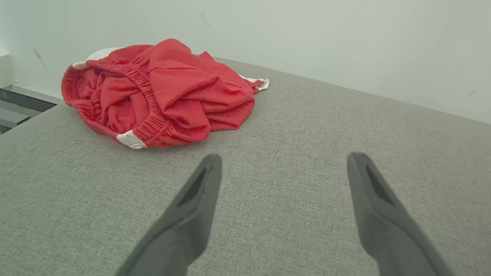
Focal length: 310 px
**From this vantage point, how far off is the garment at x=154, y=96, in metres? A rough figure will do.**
0.30 m from the camera.

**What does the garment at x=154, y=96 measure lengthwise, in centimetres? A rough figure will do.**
22 cm.

